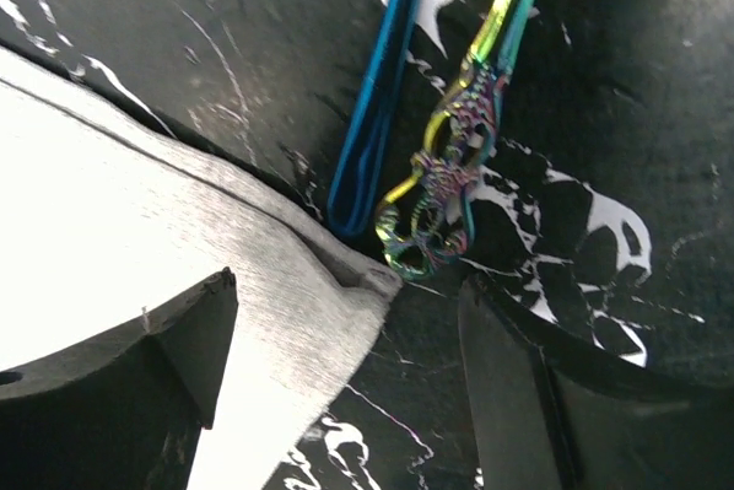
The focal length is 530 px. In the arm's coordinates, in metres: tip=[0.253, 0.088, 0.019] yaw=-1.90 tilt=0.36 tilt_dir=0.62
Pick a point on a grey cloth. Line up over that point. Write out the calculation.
Grey cloth: pixel (43, 216)
Where the gripper would land: (353, 262)
Error right in the image ≈ -0.112 m
Error up in the image ≈ -0.006 m (measured parallel to the ground, though from here the point appears above the landing spot)
Image right, in the arm's axes = (cos(yaw), sin(yaw)) = (cos(-1.90), sin(-1.90)) = (-0.323, -0.946)
Image up, in the arm's axes = (-sin(yaw), cos(yaw)) = (0.946, -0.323)
Move = error right × image right + error up × image up = -0.112 × (-0.323, -0.946) + (-0.006) × (0.946, -0.323) = (0.030, 0.108) m
New position = tip + move = (0.253, 0.088) + (0.030, 0.108) = (0.283, 0.196) m
Length of the move = √(0.030² + 0.108²) = 0.112 m
Already lined up (within 0.02 m)? 0.112 ≥ 0.02, so no
